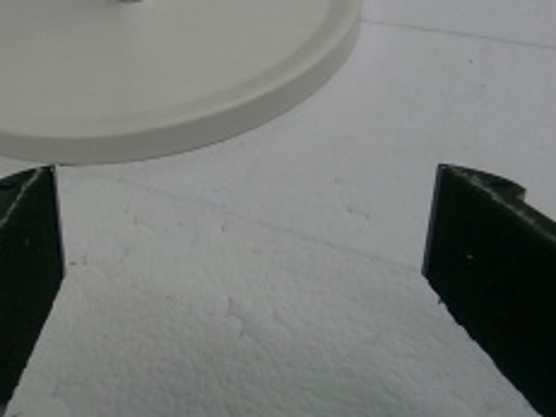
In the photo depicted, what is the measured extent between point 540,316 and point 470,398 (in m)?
0.06

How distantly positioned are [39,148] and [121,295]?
0.219 feet

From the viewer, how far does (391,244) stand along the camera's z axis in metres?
0.15

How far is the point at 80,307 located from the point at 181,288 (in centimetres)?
2.8

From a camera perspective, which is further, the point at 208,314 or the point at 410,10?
the point at 410,10

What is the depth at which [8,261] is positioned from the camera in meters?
0.07

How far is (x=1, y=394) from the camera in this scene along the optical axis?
7.0 cm

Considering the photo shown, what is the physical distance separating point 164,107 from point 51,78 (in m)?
0.05

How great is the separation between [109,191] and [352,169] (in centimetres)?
7.9

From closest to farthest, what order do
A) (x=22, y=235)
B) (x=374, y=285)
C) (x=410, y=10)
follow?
(x=22, y=235) < (x=374, y=285) < (x=410, y=10)

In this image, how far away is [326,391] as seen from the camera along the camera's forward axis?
0.12 meters

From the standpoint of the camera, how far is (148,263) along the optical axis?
0.15 m

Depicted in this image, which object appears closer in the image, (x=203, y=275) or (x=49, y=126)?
(x=203, y=275)

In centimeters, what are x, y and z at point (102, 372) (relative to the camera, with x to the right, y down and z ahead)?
(-4.3, 4.0, 12.5)

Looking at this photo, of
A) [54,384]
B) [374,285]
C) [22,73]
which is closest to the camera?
[54,384]

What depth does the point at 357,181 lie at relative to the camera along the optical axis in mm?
169

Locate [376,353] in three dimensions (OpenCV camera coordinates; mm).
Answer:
(23, 34, 131)

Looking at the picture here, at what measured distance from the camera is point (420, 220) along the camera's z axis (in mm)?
159

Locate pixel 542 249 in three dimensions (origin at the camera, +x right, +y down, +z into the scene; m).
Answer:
(0.035, 0.005, 0.077)

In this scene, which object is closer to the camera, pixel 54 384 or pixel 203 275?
pixel 54 384

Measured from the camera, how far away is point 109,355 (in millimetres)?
128

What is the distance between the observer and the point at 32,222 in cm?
8.4

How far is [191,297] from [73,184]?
6.2cm
